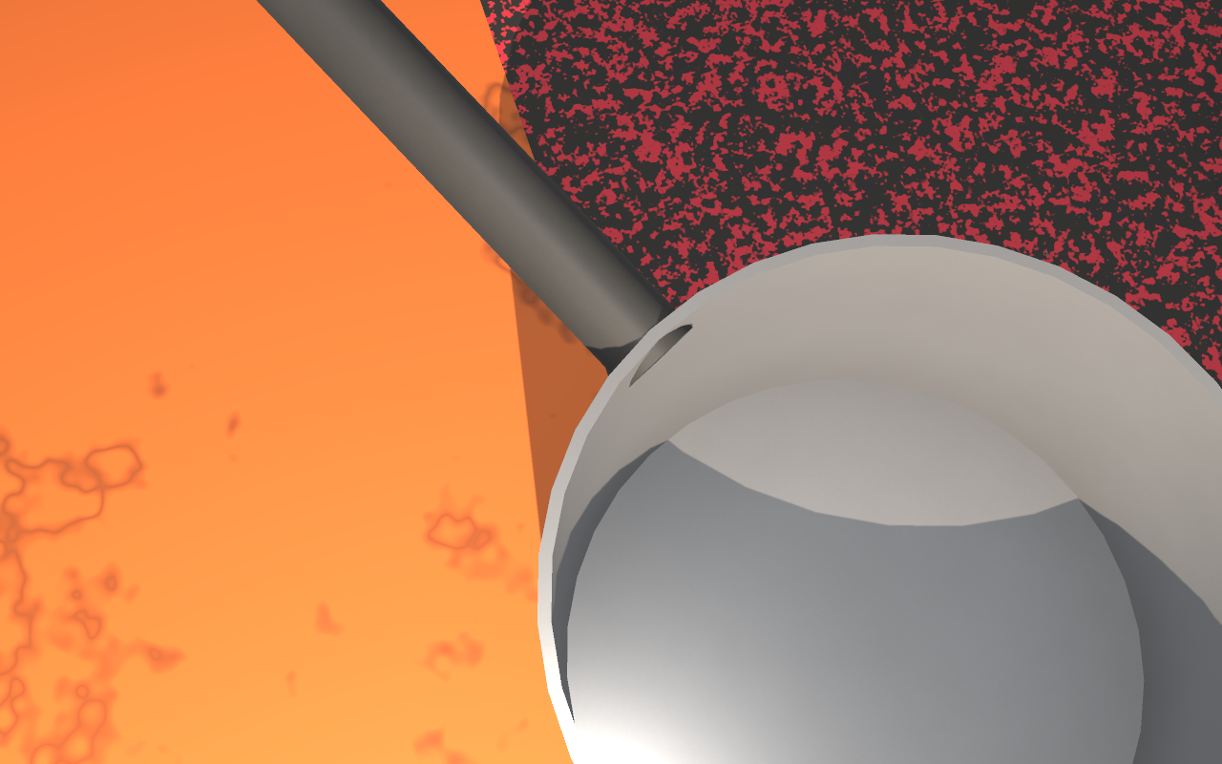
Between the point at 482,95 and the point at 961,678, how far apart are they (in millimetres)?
226

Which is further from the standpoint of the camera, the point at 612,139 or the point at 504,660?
the point at 612,139

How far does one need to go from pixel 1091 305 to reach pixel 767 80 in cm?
15.7

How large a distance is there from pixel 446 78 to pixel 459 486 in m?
0.128

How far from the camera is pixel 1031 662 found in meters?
0.415

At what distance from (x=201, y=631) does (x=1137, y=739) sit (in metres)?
0.258

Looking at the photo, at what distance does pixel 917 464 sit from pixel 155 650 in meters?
0.220

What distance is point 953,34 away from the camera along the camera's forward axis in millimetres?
483

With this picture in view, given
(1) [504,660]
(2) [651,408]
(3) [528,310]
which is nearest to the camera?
(2) [651,408]

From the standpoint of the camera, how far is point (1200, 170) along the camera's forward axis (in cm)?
46.9

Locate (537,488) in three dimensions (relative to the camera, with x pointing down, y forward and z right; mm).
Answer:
(31, 433, -21)

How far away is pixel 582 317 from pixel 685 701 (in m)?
0.121

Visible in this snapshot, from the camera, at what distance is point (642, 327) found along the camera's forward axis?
0.347 metres

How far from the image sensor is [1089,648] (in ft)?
1.367

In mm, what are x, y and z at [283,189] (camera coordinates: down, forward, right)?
(-59, 461, -100)

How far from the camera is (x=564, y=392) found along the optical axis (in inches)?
17.41

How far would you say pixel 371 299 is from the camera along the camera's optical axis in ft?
1.478

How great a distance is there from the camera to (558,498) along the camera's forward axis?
334 mm

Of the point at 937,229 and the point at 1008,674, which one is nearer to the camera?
the point at 1008,674

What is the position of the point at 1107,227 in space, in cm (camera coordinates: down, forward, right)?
(-4.7, 46.2, 15.2)

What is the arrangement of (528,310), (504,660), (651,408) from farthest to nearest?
(528,310) → (504,660) → (651,408)

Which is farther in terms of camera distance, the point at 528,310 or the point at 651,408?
the point at 528,310

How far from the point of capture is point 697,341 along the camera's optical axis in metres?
0.371
